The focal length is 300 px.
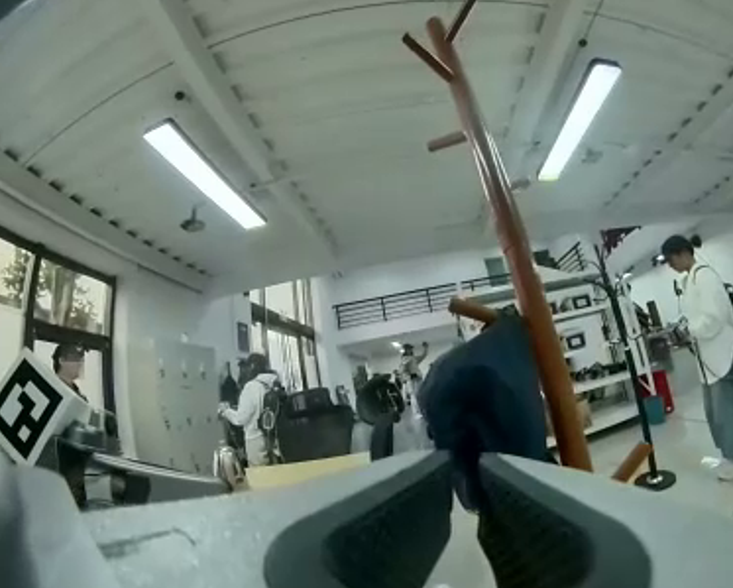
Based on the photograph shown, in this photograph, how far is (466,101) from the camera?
1.156 feet

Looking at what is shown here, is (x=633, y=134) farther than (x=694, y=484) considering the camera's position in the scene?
Yes

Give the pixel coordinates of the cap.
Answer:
(486, 380)

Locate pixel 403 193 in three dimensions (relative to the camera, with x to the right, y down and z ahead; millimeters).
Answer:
(340, -1010, 2930)

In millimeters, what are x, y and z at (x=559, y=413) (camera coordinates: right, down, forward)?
(180, 121, 234)

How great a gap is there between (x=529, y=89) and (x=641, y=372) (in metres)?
3.16

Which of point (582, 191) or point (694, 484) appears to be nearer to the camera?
point (694, 484)

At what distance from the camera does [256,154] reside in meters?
2.02

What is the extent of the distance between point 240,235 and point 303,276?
92.4cm

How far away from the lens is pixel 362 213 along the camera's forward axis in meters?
3.21

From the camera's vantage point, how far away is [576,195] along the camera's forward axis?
2977mm

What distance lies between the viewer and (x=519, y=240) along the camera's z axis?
11.19 inches

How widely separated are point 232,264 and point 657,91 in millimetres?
4858

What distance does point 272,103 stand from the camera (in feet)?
5.95

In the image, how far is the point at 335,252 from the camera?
3.79 metres

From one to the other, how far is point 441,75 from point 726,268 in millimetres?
6052

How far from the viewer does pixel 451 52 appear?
38.8 centimetres

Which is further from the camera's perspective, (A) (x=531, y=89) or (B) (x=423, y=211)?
(B) (x=423, y=211)
